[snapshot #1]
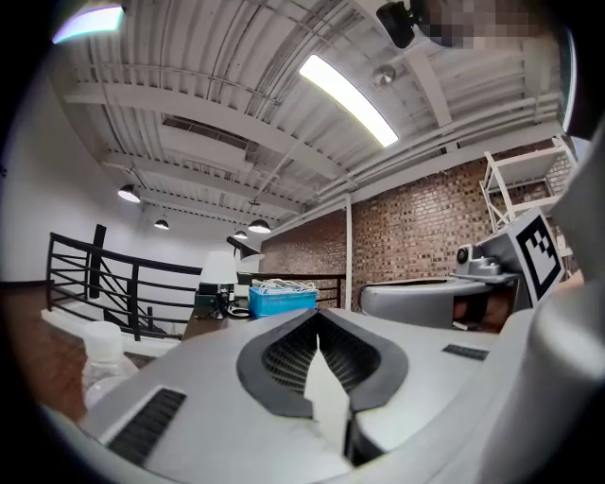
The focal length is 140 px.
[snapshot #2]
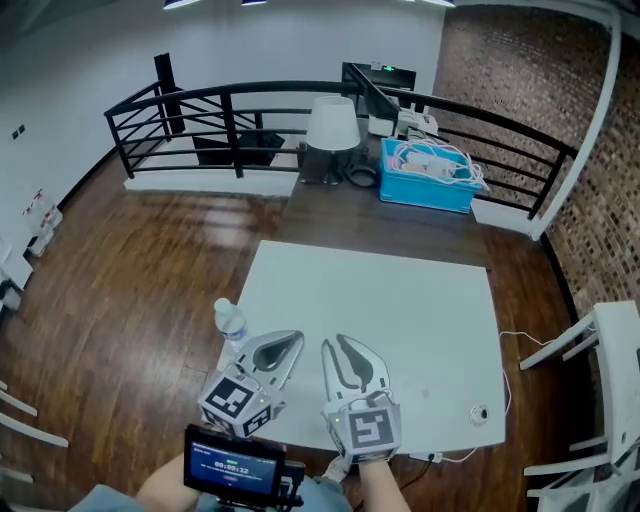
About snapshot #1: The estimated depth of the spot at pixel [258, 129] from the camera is 1.53 metres.
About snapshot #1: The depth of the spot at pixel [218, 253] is 0.67 metres.
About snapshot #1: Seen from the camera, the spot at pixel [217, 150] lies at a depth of 1.66 metres.
